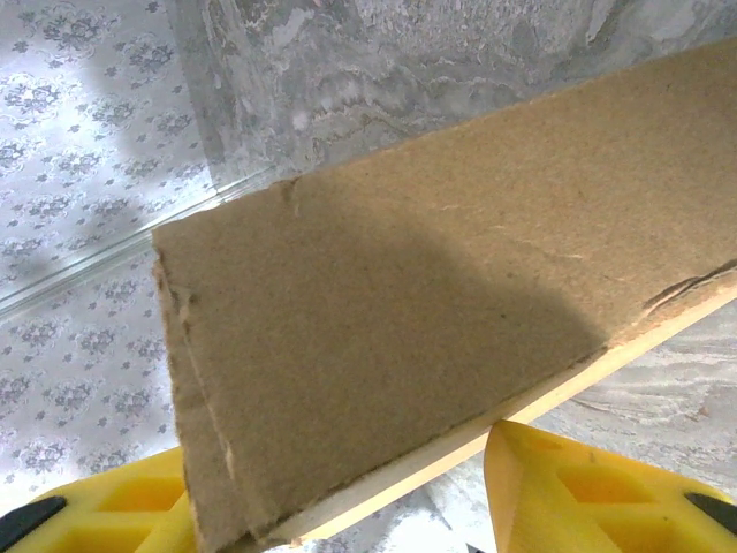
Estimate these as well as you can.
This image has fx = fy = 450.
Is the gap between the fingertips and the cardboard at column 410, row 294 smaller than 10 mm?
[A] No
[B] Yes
[A]
